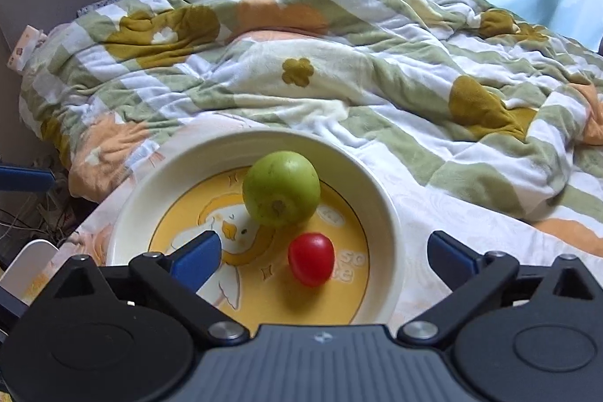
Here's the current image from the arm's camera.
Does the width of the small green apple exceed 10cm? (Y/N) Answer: N
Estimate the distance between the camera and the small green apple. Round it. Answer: 20cm
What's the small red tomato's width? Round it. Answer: 3cm
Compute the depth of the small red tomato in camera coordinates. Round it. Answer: 19cm
